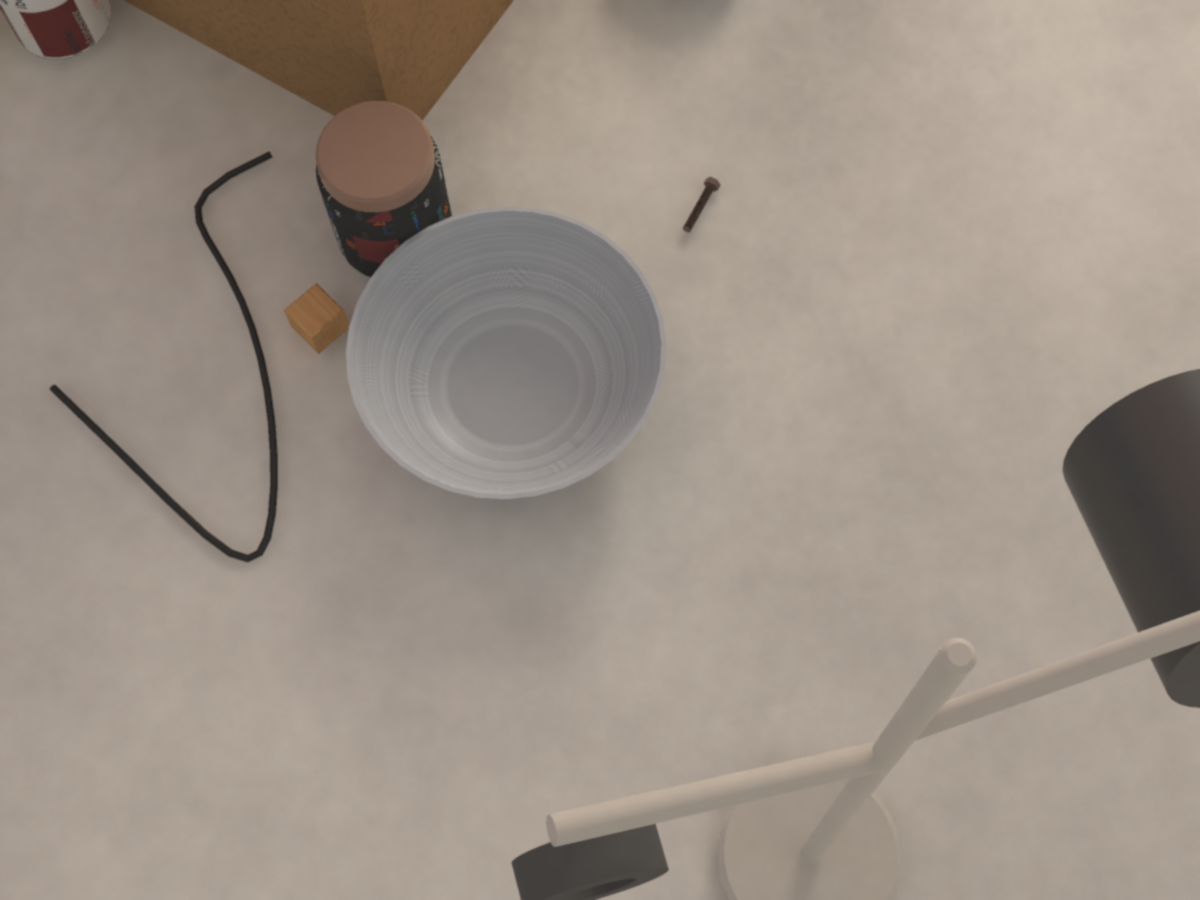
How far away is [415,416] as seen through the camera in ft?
3.346

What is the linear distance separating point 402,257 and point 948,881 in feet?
1.575

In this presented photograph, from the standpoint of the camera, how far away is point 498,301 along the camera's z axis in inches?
41.47

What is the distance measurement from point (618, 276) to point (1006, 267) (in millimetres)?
251

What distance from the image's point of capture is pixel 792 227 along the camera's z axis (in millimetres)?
1079

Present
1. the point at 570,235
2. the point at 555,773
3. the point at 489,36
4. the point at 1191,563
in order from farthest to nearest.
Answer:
the point at 489,36
the point at 570,235
the point at 555,773
the point at 1191,563

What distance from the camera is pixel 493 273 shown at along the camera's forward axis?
3.435 ft

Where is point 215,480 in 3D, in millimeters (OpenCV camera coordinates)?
(-234, 19, 1024)

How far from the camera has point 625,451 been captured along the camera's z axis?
102.6cm

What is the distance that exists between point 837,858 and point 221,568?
1.300 feet

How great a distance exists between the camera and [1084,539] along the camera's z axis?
39.41 inches

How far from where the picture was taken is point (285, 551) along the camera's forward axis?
100.7cm

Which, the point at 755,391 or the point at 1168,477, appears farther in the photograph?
the point at 755,391

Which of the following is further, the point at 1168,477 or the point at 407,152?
the point at 407,152

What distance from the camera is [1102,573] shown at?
39.11 inches

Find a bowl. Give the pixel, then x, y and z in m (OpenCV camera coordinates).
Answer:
[506, 352], at (-0.058, -0.061, 1.047)

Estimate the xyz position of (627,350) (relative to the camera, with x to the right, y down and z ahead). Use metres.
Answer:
(0.017, -0.060, 1.022)

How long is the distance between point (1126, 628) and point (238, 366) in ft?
1.837
